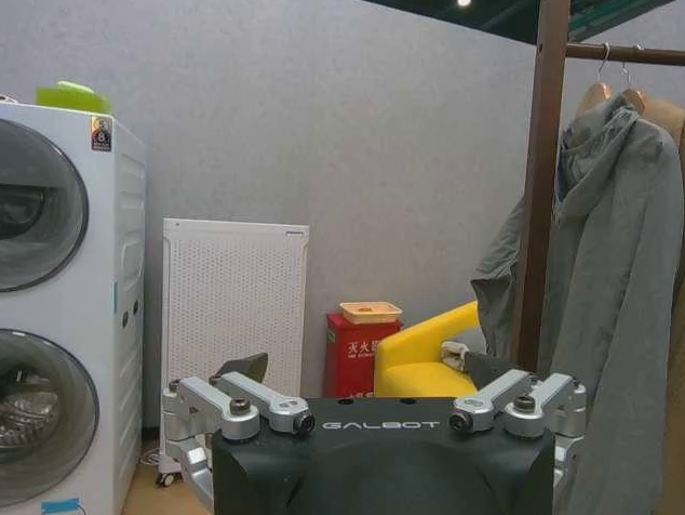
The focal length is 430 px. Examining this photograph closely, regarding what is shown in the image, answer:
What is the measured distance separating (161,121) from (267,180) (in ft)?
1.741

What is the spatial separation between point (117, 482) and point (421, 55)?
2.357m

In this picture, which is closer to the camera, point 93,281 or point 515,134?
point 93,281

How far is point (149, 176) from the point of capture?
6.290 ft

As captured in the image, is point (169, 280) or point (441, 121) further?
point (441, 121)

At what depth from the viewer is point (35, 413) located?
1.258 meters

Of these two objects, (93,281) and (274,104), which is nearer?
(93,281)

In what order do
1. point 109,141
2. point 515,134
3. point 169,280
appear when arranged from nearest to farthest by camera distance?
1. point 109,141
2. point 169,280
3. point 515,134

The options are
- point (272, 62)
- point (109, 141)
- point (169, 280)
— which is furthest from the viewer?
point (272, 62)

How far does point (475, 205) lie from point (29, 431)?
2.273 m

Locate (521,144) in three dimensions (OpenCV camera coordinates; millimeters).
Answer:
(1068, -675, 2537)

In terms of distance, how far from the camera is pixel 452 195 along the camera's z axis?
2.437 metres

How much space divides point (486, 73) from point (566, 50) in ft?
6.188

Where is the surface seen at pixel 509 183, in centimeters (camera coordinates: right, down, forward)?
(100.6, -44.6, 256.0)

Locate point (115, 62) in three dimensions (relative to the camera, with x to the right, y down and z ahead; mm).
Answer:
(-972, -834, 1820)

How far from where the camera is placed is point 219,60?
77.03 inches

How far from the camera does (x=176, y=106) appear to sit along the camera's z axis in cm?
192.1

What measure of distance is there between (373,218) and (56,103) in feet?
4.838

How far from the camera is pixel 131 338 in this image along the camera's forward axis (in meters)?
1.590

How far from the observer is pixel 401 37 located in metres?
2.230

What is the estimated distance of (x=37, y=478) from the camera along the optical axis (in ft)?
4.209

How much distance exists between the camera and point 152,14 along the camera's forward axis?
72.61 inches

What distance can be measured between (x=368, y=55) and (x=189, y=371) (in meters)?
1.730
